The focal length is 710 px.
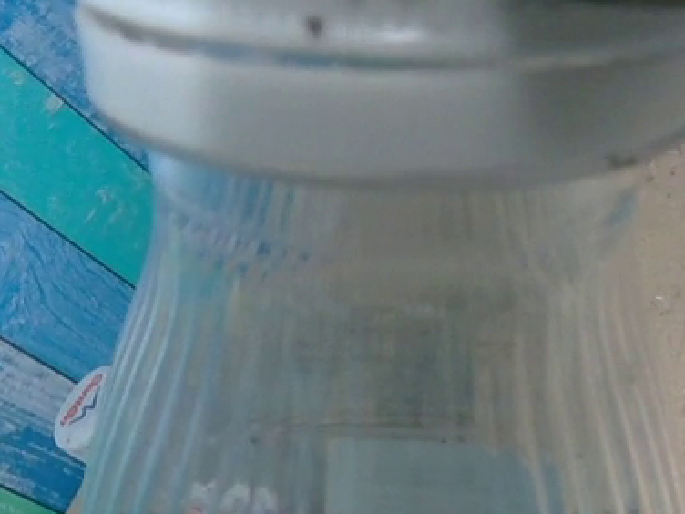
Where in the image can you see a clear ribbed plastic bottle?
[376, 467]

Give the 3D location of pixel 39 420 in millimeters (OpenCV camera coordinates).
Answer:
(-241, 130, 568)

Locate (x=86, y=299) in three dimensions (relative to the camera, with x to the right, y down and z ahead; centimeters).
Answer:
(-21.4, 3.7, 60.5)

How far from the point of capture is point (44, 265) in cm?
58.4

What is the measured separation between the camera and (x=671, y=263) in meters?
0.348

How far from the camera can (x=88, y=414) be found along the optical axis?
9.18 inches

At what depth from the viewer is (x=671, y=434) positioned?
29.4 cm

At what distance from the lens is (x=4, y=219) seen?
22.32 inches

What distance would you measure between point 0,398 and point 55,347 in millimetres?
56

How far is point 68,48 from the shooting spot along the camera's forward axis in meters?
0.614

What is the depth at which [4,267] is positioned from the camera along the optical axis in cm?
56.4

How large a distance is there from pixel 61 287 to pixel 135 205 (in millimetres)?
100

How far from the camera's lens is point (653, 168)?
394 mm
